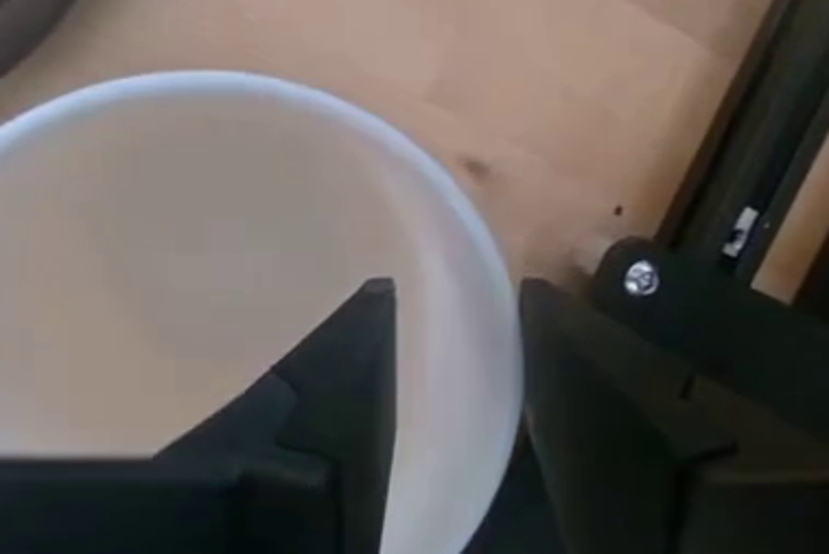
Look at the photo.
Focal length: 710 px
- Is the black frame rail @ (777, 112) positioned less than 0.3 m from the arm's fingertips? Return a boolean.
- true
